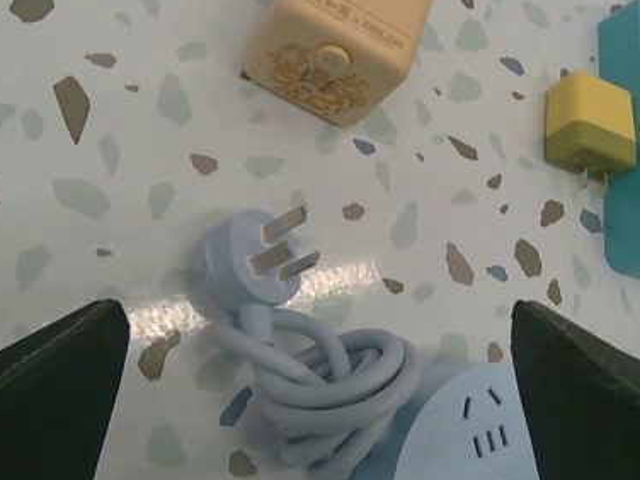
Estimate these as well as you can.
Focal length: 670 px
If the photo were a map with north at the top, would the plug near column 252, row 266 be north of the tan-orange cube socket near column 332, row 46?
no

If you read the image row by row starting at the bottom edge, which of the plug near column 252, row 266 or the tan-orange cube socket near column 332, row 46 comes up first?
the plug

